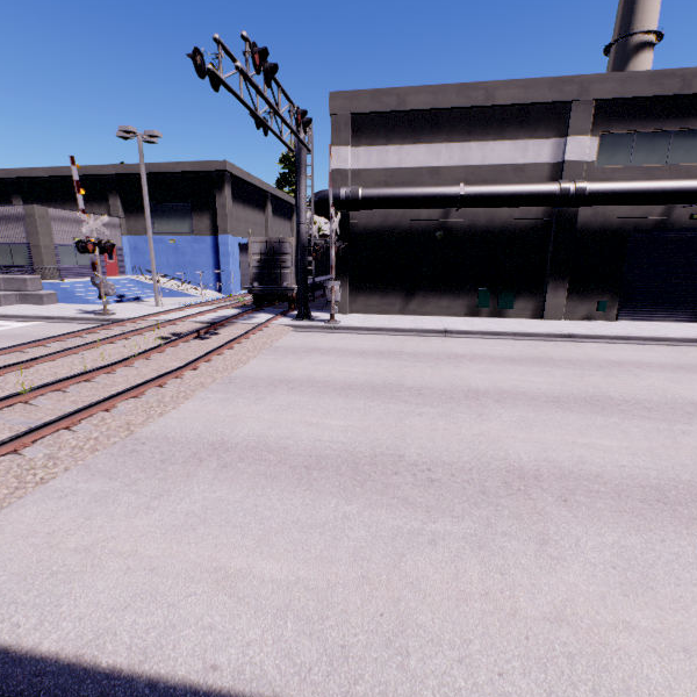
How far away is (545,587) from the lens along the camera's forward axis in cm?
383

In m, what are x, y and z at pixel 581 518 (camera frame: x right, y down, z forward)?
(2.99, 2.19, 4.86)

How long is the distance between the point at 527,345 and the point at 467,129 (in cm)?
1099

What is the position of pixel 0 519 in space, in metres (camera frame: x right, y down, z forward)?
(-4.40, 2.17, 4.59)

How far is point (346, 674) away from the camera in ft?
9.75

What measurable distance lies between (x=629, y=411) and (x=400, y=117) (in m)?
16.5

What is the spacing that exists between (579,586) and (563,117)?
2022 centimetres

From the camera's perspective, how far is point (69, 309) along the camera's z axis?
847 inches

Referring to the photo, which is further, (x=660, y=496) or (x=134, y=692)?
(x=660, y=496)

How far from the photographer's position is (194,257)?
107 feet

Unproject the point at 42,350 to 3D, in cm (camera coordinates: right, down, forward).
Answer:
(-1041, 6, 1237)

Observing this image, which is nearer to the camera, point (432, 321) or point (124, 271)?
point (432, 321)

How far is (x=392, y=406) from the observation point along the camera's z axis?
27.7ft

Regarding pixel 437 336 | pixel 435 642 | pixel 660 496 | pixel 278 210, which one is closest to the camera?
pixel 435 642

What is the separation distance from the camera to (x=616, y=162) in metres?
17.6

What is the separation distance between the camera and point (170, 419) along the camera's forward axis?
297 inches

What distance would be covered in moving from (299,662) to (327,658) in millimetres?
231

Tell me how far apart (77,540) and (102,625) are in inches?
55.0

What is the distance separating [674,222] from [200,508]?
22838 millimetres

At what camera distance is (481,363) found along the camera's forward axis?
12.1 metres

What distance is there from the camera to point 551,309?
62.7ft

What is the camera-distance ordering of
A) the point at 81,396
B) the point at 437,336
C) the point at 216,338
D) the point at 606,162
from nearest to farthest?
the point at 81,396 < the point at 216,338 < the point at 437,336 < the point at 606,162

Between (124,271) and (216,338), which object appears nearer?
(216,338)
